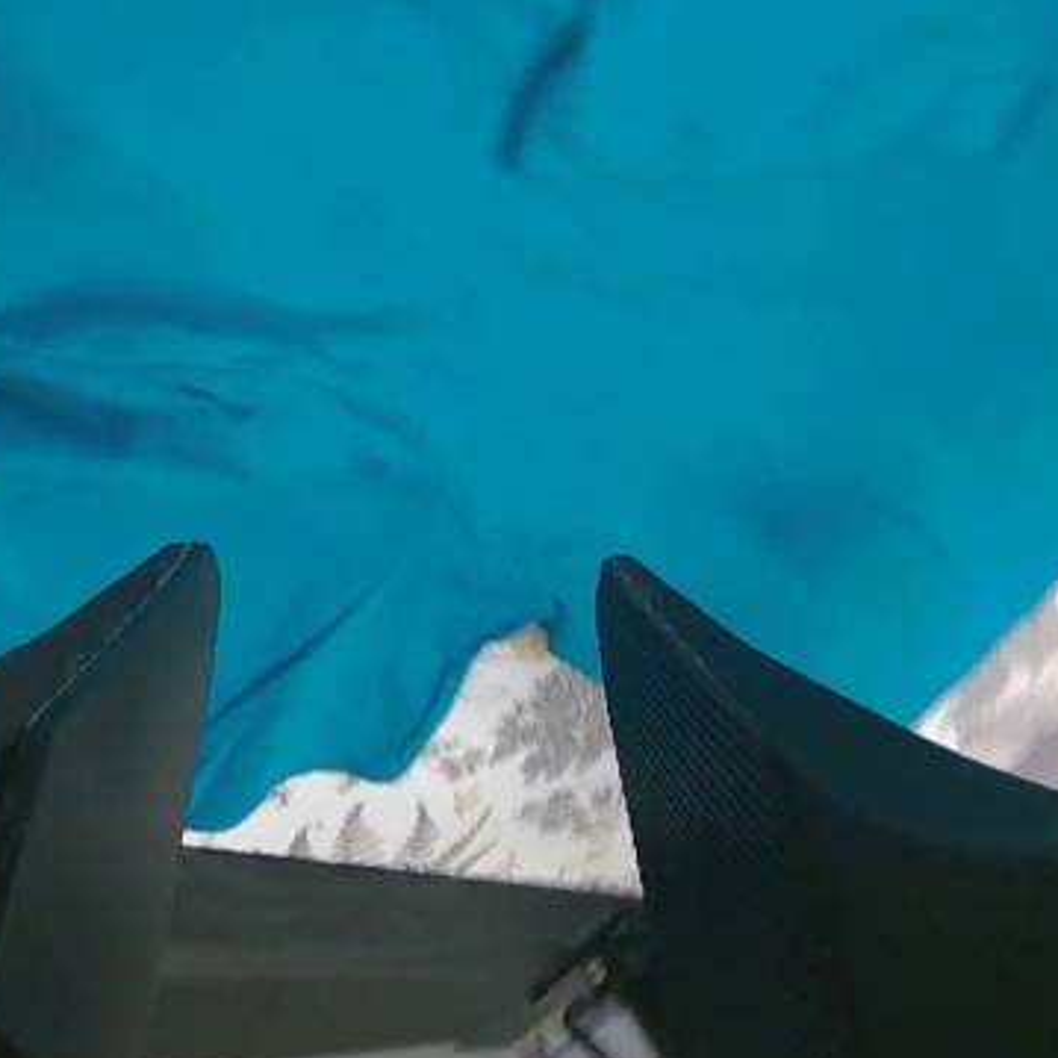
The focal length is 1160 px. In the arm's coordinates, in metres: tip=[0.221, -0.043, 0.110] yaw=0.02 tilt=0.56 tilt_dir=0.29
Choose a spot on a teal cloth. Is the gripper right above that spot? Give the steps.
Teal cloth: at (499, 148)
Going straight down, the gripper lands at: (141, 235)
Gap right in the image ≈ 0.075 m
Gap up in the image ≈ -0.002 m
Image right, in the arm's axes = (cos(yaw), sin(yaw)) = (cos(0.02), sin(0.02)) = (1.000, 0.020)
Image up, in the arm's axes = (-sin(yaw), cos(yaw)) = (-0.020, 1.000)
Move = gap right × image right + gap up × image up = 0.075 × (1.000, 0.020) + (-0.002) × (-0.020, 1.000) = (0.075, -0.001) m
Target = tip + move = (0.221, -0.043) + (0.075, -0.001) = (0.296, -0.044) m
Length of the move = √(0.075² + (-0.001)²) = 0.075 m
Lined up (within 0.02 m)? 0.075 ≥ 0.02, so no
